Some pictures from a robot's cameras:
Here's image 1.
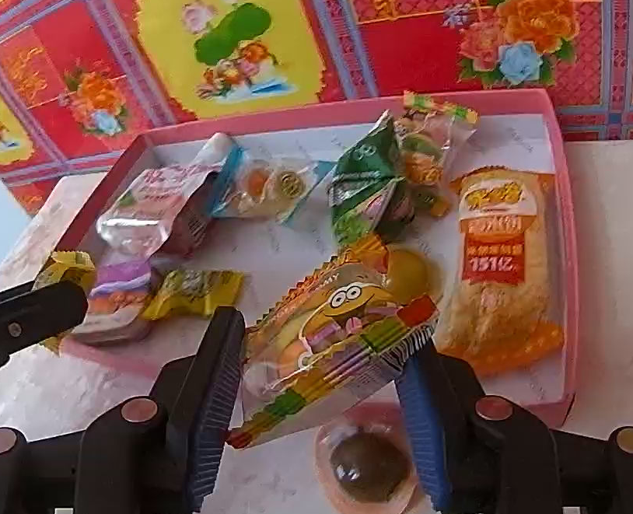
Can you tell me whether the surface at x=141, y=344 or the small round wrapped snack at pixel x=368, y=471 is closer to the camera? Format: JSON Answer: {"value": "small round wrapped snack at pixel x=368, y=471"}
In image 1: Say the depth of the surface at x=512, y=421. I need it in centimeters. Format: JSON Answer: {"value_cm": 7}
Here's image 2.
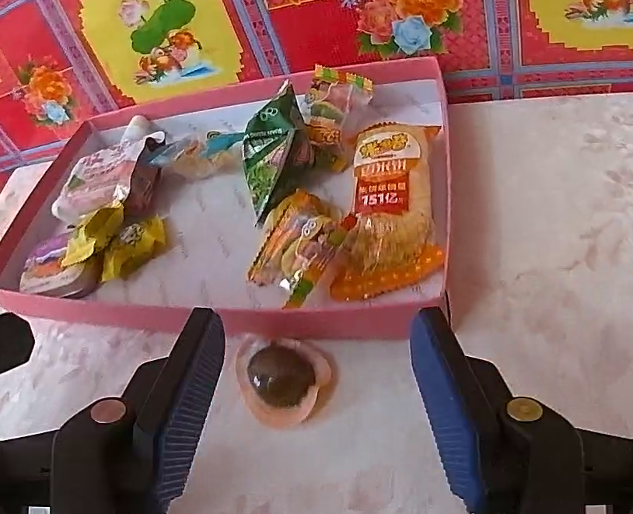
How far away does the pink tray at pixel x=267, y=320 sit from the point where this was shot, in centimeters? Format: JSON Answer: {"value_cm": 19}
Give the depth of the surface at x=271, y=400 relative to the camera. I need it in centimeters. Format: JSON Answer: {"value_cm": 19}
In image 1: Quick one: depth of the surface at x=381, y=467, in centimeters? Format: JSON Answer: {"value_cm": 15}
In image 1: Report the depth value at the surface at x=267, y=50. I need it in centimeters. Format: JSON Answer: {"value_cm": 25}
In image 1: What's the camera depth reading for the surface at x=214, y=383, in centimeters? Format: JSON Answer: {"value_cm": 9}
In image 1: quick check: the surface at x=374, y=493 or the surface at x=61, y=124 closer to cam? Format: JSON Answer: {"value": "surface at x=374, y=493"}
